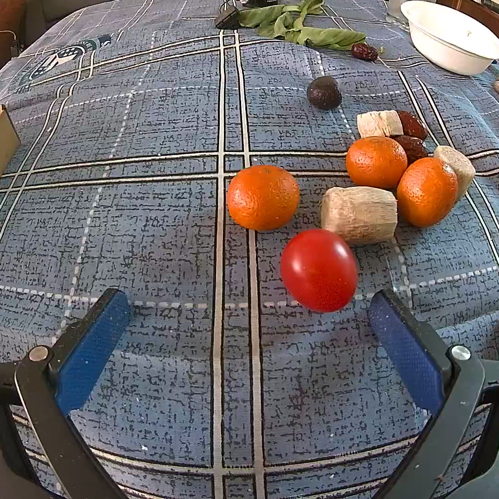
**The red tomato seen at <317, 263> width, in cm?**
To grasp the red tomato seen at <317, 263>, the gripper must open about 2.8 cm.

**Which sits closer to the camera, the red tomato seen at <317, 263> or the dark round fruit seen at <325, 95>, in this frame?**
Comparing the red tomato seen at <317, 263> and the dark round fruit seen at <325, 95>, the smaller distance from the camera belongs to the red tomato.

